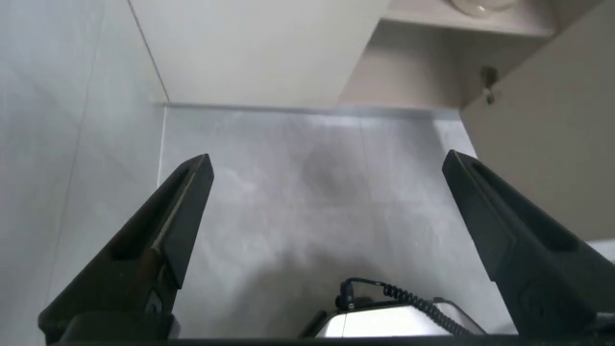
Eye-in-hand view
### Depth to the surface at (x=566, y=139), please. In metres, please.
Around 0.64 m.

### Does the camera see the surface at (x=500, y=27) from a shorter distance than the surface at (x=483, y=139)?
Yes.

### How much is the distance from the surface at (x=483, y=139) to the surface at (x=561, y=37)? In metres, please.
Around 0.28 m.

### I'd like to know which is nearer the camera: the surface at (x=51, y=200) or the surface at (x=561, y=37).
The surface at (x=51, y=200).

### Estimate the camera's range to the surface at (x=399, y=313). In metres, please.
Around 0.55 m.

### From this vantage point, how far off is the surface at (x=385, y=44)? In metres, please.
Around 0.90 m.

